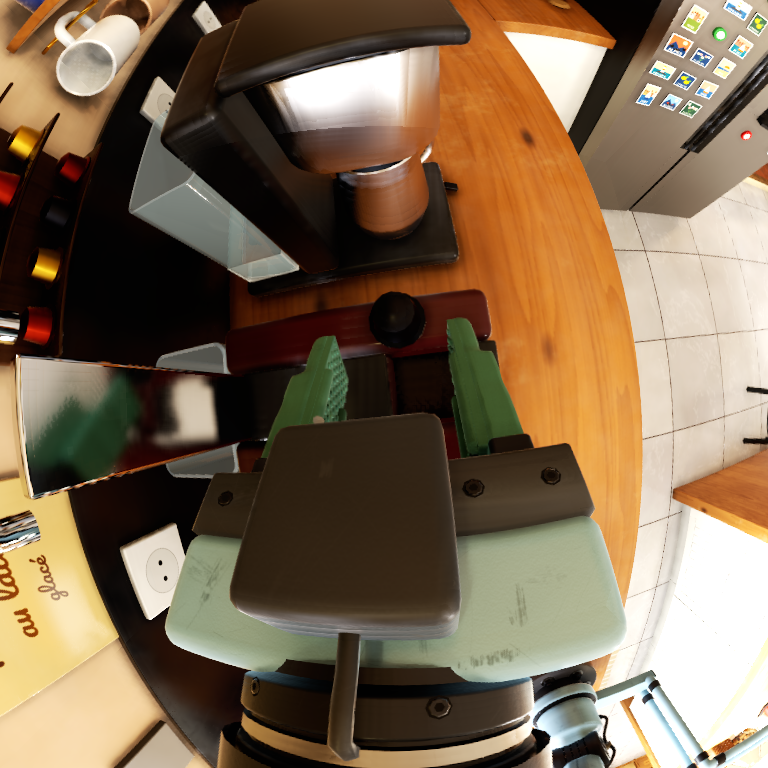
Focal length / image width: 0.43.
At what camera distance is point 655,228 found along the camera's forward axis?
1.16 metres

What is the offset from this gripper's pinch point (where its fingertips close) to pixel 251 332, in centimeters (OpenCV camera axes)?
(-9.9, -2.1, 6.0)

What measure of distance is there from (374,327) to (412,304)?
0.105ft

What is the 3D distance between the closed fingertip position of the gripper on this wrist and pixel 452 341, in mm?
35

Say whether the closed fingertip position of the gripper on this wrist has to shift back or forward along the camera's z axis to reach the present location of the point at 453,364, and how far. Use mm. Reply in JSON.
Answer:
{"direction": "back", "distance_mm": 38}

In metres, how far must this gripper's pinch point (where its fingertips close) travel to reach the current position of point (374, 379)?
0.05

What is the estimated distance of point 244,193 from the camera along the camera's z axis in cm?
21.6

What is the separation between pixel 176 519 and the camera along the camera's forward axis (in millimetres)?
301

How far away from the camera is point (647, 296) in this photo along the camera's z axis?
1.18 meters

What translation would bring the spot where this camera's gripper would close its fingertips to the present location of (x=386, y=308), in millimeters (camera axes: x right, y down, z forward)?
(-4, -25, 19)

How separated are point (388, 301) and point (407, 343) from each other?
33 millimetres

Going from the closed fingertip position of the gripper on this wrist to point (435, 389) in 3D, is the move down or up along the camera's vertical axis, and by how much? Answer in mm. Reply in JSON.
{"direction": "down", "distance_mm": 20}

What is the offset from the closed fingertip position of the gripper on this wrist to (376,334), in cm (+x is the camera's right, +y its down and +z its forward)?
(-1.0, -1.5, 4.5)

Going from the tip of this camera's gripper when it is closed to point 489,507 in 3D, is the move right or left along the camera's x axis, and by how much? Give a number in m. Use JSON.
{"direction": "right", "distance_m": 0.017}

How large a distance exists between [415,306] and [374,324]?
0.086 feet

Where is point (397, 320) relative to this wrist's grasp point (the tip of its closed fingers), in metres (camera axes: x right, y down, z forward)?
(0.002, -0.019, 0.018)

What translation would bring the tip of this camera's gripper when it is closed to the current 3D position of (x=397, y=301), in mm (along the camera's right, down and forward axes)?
(2, -29, 18)

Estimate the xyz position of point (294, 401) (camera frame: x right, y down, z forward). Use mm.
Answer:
(-33, 6, 117)

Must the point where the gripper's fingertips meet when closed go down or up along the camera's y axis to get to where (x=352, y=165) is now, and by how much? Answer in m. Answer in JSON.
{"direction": "up", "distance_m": 0.157}

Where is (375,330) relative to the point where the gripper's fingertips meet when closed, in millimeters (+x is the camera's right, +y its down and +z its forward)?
(-10, -17, 45)
